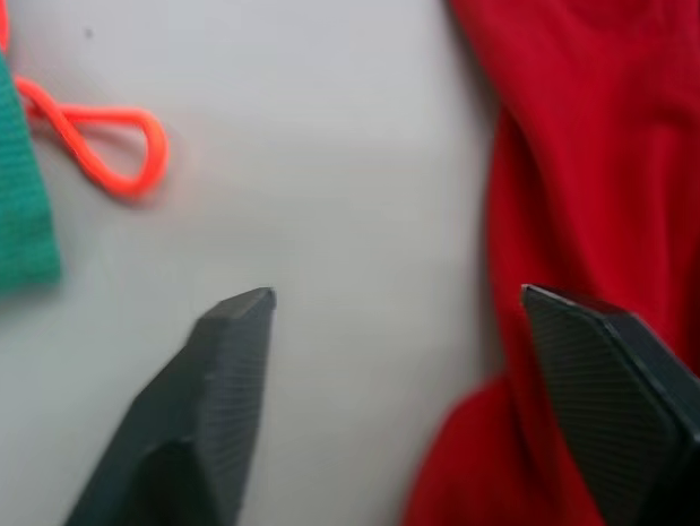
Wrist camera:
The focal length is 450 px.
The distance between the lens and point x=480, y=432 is 93 millimeters.
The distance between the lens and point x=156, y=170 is 116 millimeters.
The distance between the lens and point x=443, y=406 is 104 millimeters.
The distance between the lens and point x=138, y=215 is 115 millimeters.
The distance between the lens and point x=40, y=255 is 97 millimeters.
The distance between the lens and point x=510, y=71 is 135 millimeters.
